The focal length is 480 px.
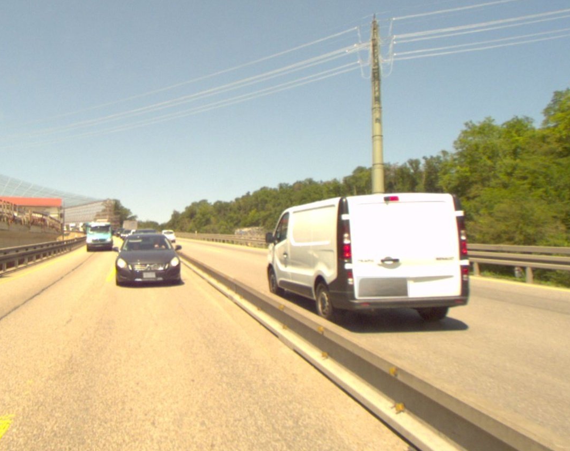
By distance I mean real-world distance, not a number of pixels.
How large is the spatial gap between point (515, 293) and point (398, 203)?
148cm

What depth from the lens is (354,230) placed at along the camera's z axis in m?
6.85

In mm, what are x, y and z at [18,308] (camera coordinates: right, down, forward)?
(-5788, 1831, 9414)

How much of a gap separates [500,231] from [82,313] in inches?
281

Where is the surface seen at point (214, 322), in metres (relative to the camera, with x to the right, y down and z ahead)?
(-1.31, 1.71, 8.55)

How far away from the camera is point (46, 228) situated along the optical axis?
5625 centimetres

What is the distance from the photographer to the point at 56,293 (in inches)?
471

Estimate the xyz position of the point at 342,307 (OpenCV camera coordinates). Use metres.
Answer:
(0.67, 1.13, 7.21)

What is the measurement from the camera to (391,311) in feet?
19.4

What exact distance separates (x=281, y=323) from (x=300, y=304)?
7.59ft

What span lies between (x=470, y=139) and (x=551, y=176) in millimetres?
14341

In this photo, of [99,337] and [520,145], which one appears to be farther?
[520,145]

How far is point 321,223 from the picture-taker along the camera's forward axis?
8.08 meters

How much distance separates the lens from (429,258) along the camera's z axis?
5816 millimetres

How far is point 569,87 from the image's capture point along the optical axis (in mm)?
85484

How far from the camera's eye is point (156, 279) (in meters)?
12.4

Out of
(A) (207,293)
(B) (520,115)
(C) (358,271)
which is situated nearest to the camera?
(C) (358,271)

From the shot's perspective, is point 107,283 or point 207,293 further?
point 107,283

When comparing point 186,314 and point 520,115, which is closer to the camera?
point 186,314

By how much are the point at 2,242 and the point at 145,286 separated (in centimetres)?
3012

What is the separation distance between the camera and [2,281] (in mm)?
14532

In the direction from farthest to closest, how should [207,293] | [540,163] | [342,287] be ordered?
[540,163], [207,293], [342,287]

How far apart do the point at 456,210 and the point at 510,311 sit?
119 centimetres
